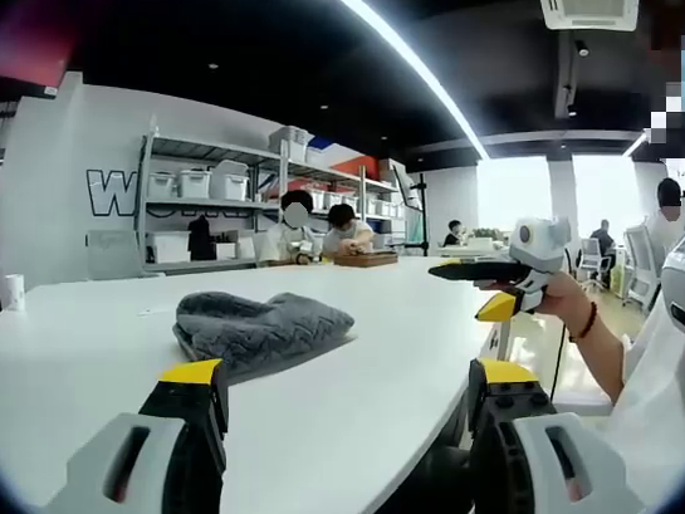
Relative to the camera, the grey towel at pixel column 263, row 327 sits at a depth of 31.6 cm.
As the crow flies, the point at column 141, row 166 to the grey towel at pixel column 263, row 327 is 278.5 cm.
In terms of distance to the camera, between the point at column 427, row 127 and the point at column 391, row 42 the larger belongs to the point at column 427, row 127.
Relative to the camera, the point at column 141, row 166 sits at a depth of 202.8 cm.
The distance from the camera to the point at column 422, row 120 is 384.8 cm.
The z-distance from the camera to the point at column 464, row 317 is 49.7 cm.
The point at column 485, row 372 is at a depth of 9.8 cm.
